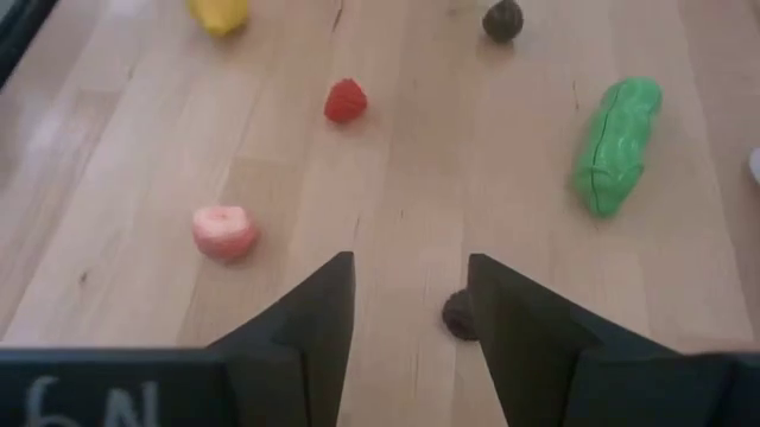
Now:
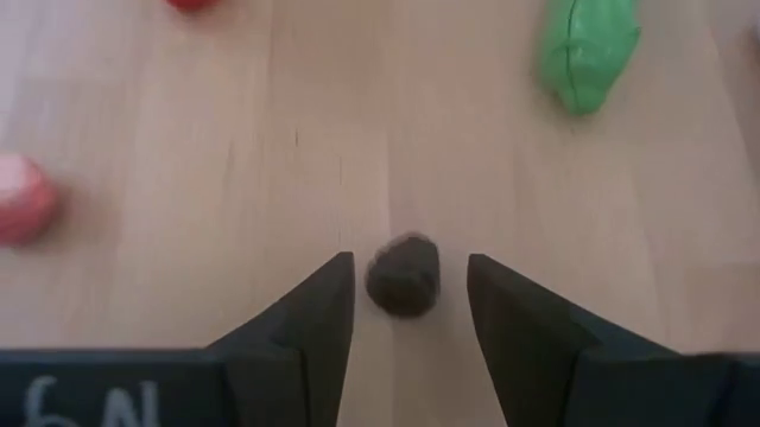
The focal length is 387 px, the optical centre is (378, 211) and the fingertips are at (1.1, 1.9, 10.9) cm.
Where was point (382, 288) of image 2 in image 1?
[453, 319]
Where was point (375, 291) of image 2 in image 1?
[449, 318]
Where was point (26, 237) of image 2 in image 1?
[235, 259]
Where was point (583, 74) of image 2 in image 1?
[602, 190]
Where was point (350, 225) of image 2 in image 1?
[434, 273]
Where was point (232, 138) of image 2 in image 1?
[359, 208]
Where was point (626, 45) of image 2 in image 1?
[633, 174]
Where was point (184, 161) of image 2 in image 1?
[329, 221]
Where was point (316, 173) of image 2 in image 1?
[413, 236]
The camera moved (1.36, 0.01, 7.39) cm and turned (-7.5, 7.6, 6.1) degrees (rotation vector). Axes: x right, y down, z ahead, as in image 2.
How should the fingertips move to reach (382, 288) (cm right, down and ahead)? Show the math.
Same point in image 1: (453, 319)
Lens distortion: small
Without the rotation = (453, 319) rotated by (7.5, -7.6, -6.1) degrees = (407, 259)
Shift in y = 259 - 288 = -29 px
Pixels from centre = 259 - 211 = 48 px
Depth = (focal length * move down - pixels from centre * move ahead) / shift = (387 * 0.01 - 48 * 7.39) / (-29) = (3.87 - 354.72) / (-29) = -350.85 / (-29) = 12.1 cm
Right of the camera = (x - centre x) * depth / focal length = (382 - 378) * 12.1 / 387 = 0.1 cm
Down from the camera = (y - centre y) * depth / focal length = (288 - 211) * 12.1 / 387 = 2.4 cm
From the fingertips = (right, down, depth) - fingertips = (0.1, 2.4, 12.1) - (1.1, 1.9, 10.9) = (-1.0, 0.5, 1.2) cm
Would the fingertips close on that exact spot? maybe
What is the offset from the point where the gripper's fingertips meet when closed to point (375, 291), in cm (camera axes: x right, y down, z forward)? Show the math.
Same point in image 1: (449, 318)
Lens distortion: small
Without the rotation = (449, 318) rotated by (7.5, -7.6, -6.1) degrees = (404, 259)
Shift in y = 259 - 291 = -32 px
Pixels from centre = 259 - 211 = 48 px
Depth = (focal length * move down - pixels from centre * move ahead) / shift = (387 * 0.01 - 48 * 7.39) / (-32) = (3.87 - 354.72) / (-32) = -350.85 / (-32) = 11.0 cm
Right of the camera = (x - centre x) * depth / focal length = (375 - 378) * 11.0 / 387 = -0.1 cm
Down from the camera = (y - centre y) * depth / focal length = (291 - 211) * 11.0 / 387 = 2.3 cm
From the fingertips = (right, down, depth) - fingertips = (-0.1, 2.3, 11.0) - (1.1, 1.9, 10.9) = (-1.2, 0.4, 0.1) cm
Would the fingertips close on that exact spot? yes
